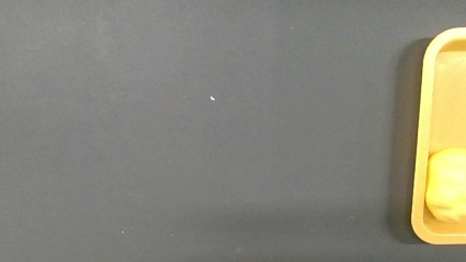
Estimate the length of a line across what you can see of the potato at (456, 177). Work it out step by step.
Real size ≈ 9.0 cm
Edges: (456, 148), (456, 221)
Apparent size = 221 − 148 = 73 px
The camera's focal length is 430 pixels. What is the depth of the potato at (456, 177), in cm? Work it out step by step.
Depth = focal length × real size / apparent size = 430 × 9.0 / 73 = 53.0 cm
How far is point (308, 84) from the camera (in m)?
0.54
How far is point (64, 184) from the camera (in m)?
0.57
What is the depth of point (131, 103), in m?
0.55
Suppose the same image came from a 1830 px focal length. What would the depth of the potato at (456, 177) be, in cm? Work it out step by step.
Depth = focal length × real size / apparent size = 1830 × 9.0 / 73 = 225.6 cm
